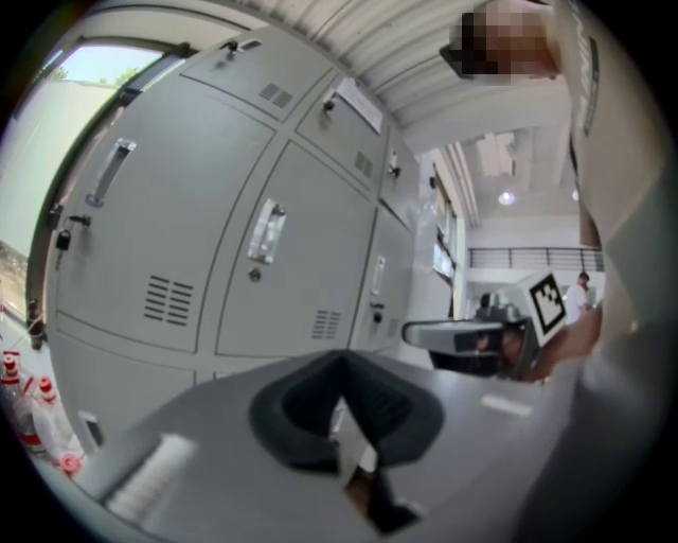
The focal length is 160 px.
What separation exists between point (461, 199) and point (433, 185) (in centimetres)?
353.7

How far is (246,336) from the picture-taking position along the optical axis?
0.233 m

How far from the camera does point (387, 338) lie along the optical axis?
49.4 centimetres

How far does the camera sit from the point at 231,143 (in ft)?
0.640

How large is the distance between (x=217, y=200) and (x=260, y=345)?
24.7 cm

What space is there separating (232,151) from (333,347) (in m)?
0.442

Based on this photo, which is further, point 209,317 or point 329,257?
point 329,257

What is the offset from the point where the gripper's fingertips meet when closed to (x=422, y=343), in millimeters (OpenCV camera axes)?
(78, 20, 39)

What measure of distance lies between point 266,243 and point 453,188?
566.3 centimetres

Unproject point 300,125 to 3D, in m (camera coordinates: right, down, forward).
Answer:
(-0.087, -0.327, 0.274)

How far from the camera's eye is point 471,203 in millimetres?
4386

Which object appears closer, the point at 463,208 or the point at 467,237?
the point at 463,208

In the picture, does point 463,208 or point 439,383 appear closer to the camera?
point 439,383

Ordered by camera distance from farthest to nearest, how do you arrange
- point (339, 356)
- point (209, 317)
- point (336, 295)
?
point (336, 295)
point (209, 317)
point (339, 356)

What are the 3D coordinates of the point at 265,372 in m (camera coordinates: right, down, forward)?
(-0.037, 0.050, 0.068)

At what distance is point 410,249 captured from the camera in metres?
0.592

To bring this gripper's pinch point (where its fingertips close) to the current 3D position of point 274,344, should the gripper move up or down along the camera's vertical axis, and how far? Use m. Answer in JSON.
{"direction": "down", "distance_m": 0.077}

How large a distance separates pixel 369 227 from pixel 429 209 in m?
0.784

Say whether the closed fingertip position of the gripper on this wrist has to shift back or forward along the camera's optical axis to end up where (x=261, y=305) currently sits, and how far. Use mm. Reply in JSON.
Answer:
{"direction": "forward", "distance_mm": 141}

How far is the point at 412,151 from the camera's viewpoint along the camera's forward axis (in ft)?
4.309

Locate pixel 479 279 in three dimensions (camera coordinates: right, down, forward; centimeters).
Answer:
(497.9, 23.5, 463.4)

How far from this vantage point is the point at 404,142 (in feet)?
1.941

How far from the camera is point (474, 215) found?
15.983ft

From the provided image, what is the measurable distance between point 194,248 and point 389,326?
530 mm

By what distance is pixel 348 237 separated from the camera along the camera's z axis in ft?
1.239

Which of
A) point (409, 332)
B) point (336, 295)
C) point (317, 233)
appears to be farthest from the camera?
point (336, 295)

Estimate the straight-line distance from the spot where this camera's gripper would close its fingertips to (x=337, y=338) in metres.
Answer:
0.275
